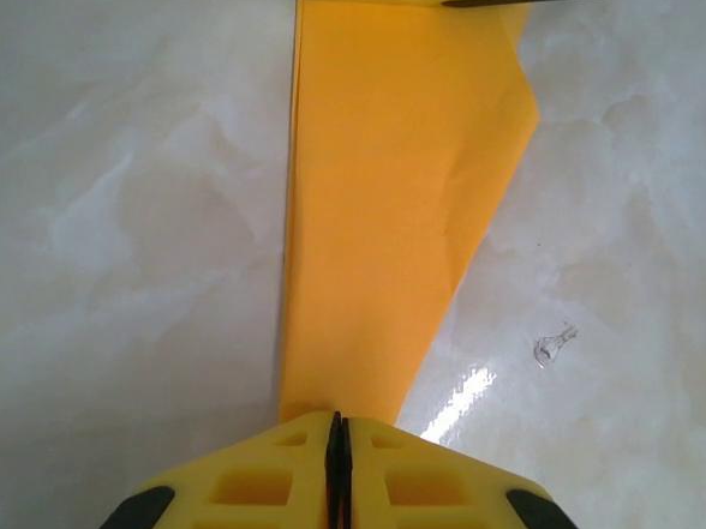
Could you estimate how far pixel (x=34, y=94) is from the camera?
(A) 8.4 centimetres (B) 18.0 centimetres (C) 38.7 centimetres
A
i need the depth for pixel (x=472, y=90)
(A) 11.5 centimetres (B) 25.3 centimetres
A
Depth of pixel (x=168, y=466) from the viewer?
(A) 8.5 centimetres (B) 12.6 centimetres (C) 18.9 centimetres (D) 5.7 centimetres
A
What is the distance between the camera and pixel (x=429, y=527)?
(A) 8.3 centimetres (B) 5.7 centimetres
B
